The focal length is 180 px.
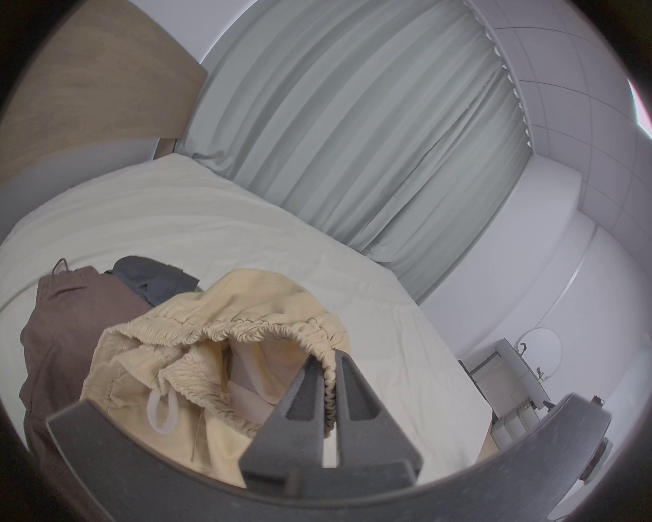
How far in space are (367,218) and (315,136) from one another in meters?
0.704

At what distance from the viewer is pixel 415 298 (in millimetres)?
2023

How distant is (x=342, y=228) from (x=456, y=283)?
1582 mm

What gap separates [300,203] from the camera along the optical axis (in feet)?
3.739

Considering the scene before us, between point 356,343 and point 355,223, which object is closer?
point 356,343

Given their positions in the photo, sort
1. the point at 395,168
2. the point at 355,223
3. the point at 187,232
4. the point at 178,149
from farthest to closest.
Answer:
the point at 355,223 → the point at 395,168 → the point at 178,149 → the point at 187,232

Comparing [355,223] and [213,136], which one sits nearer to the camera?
[213,136]

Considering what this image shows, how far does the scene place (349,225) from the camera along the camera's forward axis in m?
1.356

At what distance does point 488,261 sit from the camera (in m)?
1.577

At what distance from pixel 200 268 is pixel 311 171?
0.932 meters

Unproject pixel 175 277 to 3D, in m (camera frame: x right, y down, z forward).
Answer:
(-0.256, 0.027, 0.243)

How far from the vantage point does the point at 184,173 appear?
602 millimetres

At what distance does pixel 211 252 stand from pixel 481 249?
248.5cm

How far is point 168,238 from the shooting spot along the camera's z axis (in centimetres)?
33.1

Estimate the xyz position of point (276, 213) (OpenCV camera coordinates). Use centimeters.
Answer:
(-28.1, -27.3, 97.0)

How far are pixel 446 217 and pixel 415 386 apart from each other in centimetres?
155.7

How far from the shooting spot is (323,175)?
1.053 metres

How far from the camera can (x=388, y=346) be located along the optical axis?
569 mm

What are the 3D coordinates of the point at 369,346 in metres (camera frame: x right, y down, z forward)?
(0.137, 0.266, 0.511)

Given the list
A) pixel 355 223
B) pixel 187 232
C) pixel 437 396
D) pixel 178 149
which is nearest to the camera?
pixel 187 232

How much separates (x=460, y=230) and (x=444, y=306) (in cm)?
90.9

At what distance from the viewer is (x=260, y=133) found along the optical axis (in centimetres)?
81.3

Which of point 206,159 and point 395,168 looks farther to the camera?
point 395,168
